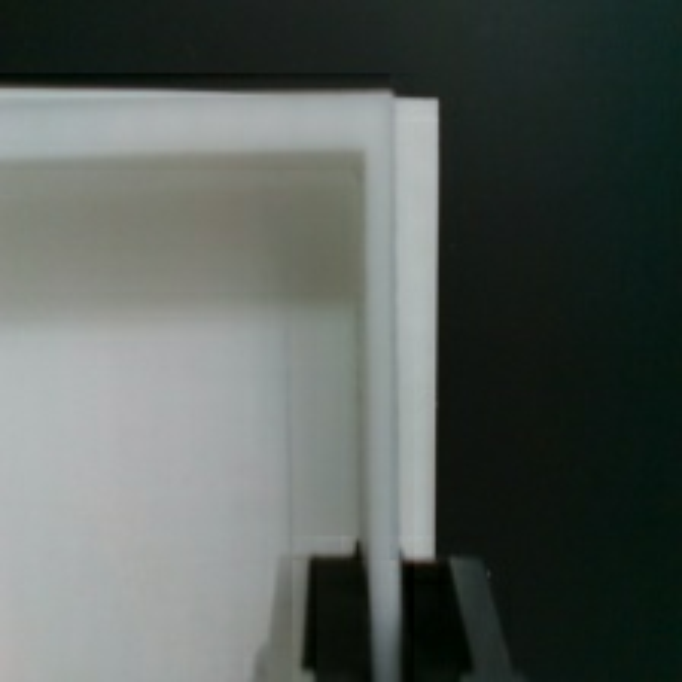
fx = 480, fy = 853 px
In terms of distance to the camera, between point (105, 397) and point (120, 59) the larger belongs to point (120, 59).
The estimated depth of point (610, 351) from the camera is 20.1 centimeters.
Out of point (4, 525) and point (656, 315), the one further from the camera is point (656, 315).
